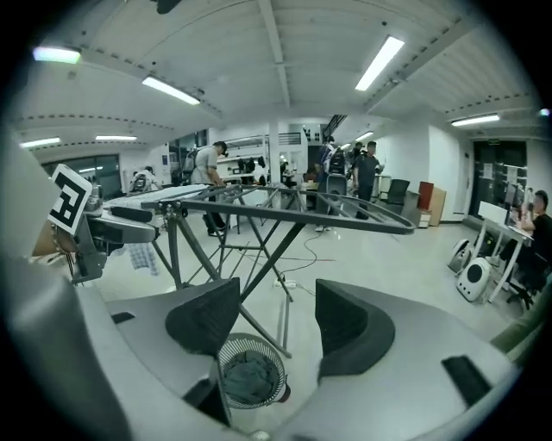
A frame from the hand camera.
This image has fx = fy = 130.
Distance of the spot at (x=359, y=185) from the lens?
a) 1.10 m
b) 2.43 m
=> b
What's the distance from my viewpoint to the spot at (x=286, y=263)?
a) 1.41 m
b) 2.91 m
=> a
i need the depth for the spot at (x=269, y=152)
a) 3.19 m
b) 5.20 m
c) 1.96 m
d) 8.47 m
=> a
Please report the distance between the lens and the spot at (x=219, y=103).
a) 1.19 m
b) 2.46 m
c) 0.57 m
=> b
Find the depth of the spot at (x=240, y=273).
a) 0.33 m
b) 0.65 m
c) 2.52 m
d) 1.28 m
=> d
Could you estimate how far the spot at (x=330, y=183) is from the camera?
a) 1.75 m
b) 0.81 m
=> a
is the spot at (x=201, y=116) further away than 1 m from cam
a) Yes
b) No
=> a
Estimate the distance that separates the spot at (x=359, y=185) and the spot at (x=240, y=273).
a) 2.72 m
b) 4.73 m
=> a
